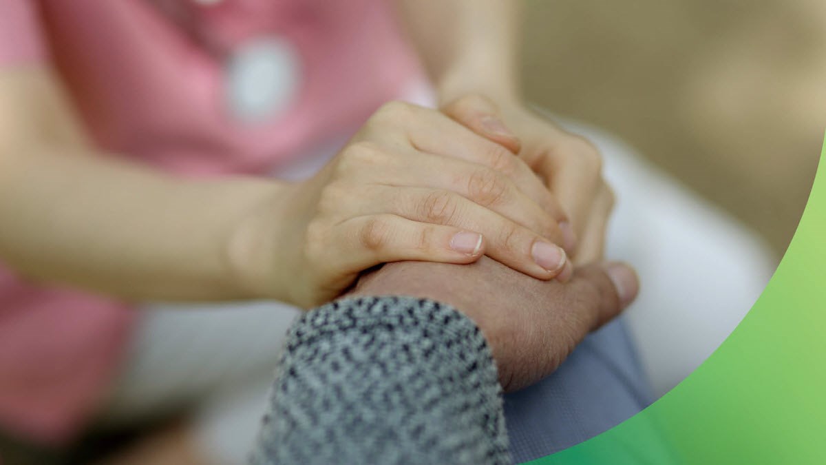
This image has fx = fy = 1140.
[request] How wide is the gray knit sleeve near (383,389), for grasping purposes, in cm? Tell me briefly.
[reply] Something like 10 centimetres.
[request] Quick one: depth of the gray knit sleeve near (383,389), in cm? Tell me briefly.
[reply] The gray knit sleeve near (383,389) sits about 52 centimetres away.
